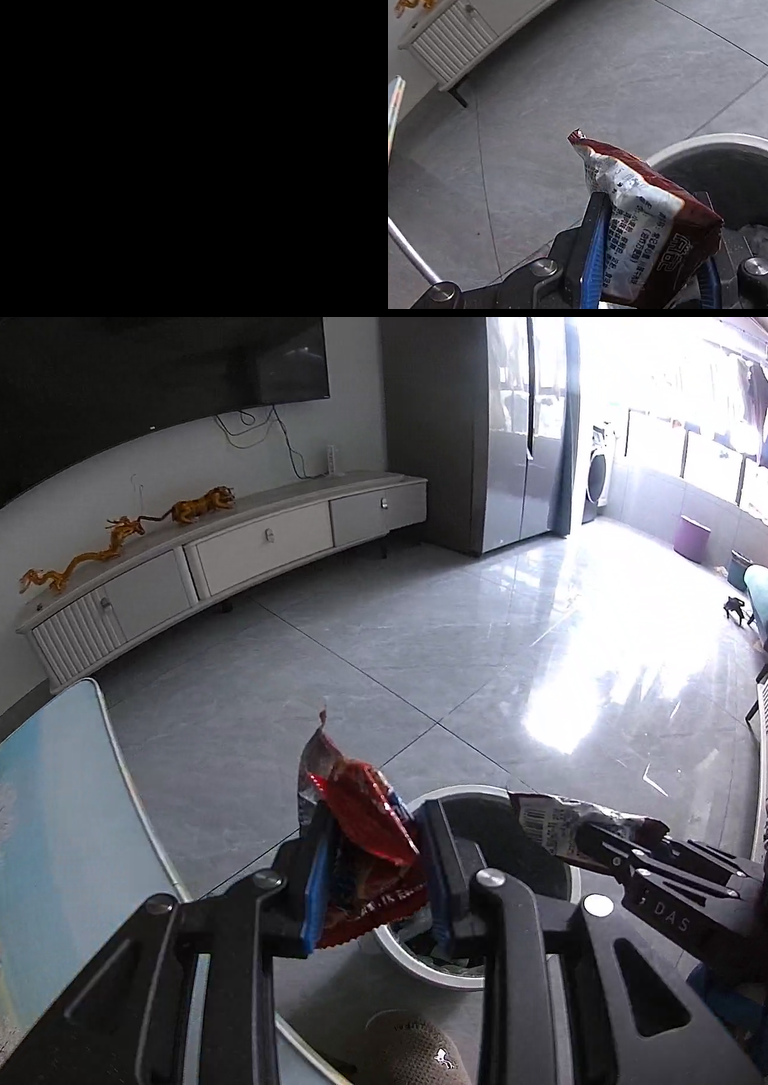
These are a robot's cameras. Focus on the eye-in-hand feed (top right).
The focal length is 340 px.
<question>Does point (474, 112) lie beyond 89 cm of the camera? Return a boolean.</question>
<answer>True</answer>
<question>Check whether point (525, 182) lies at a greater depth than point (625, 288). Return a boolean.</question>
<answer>True</answer>
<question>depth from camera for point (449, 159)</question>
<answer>128.7 cm</answer>
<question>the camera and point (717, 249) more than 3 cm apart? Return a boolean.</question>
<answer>True</answer>
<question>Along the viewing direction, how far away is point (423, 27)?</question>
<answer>119.5 cm</answer>
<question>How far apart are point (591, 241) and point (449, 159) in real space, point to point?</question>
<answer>129.6 cm</answer>
